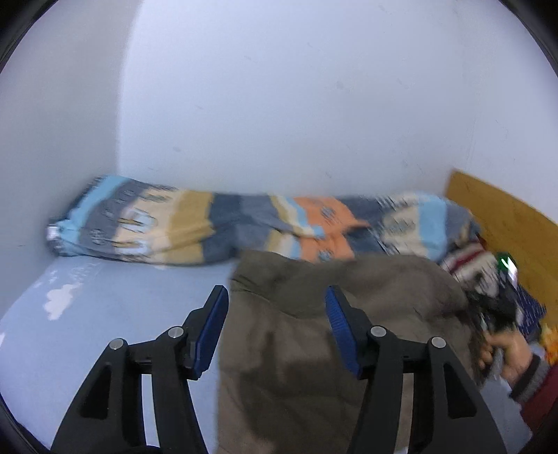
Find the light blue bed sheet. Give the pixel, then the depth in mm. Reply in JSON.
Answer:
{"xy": [104, 314], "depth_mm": 341}

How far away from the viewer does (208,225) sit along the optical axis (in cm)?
55.2

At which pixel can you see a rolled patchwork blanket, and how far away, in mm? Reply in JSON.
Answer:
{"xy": [243, 227], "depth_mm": 566}

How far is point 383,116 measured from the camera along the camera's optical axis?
84.2cm

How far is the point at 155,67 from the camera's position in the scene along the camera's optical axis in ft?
2.147

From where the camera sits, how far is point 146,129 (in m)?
0.797

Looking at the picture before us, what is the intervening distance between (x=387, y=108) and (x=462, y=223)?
639 millimetres

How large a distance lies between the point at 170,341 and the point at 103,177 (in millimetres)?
967

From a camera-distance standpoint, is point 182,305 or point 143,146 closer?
point 182,305

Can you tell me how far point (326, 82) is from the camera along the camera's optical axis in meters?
0.766

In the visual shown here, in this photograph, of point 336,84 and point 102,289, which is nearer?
point 102,289

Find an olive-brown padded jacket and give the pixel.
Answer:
(314,335)

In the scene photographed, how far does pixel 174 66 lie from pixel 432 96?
1331 mm

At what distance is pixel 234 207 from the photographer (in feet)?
2.127

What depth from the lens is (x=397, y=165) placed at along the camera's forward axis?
3.154 ft

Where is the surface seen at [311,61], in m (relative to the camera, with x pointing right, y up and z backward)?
(0.147, 0.757, -0.714)

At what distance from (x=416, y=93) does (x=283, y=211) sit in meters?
0.977

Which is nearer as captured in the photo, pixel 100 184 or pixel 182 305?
pixel 182 305

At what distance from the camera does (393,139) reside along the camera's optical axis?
35.32 inches

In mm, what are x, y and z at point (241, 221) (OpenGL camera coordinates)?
(-98, 32, -571)
